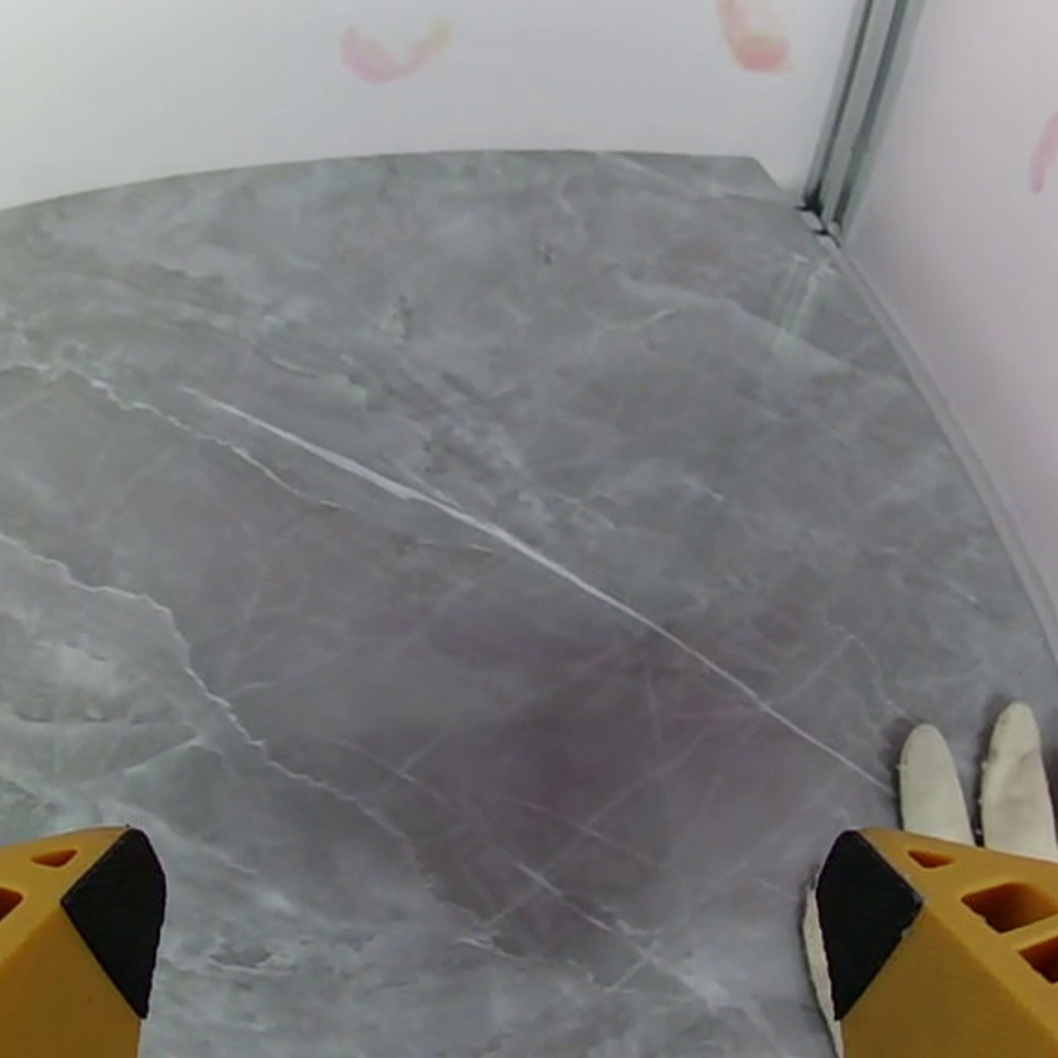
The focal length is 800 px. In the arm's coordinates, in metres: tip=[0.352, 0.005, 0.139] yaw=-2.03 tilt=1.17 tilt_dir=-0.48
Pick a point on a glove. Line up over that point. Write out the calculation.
Glove: pixel (1017, 820)
Where the gripper would land: (477, 971)
Error right in the image ~ 0.184 m
Error up in the image ~ 0.024 m
Image right, in the arm's axes = (cos(yaw), sin(yaw)) = (cos(-2.03), sin(-2.03)) = (-0.443, -0.896)
Image up, in the arm's axes = (-sin(yaw), cos(yaw)) = (0.896, -0.443)
Move = error right * image right + error up * image up = 0.184 * (-0.443, -0.896) + 0.024 * (0.896, -0.443) = (-0.060, -0.175) m
New position = tip + move = (0.352, 0.005) + (-0.060, -0.175) = (0.292, -0.170) m
Length of the move = sqrt((-0.060)**2 + (-0.175)**2) = 0.185 m
Lined up already (within 0.02 m)? 0.185 >= 0.02, so no
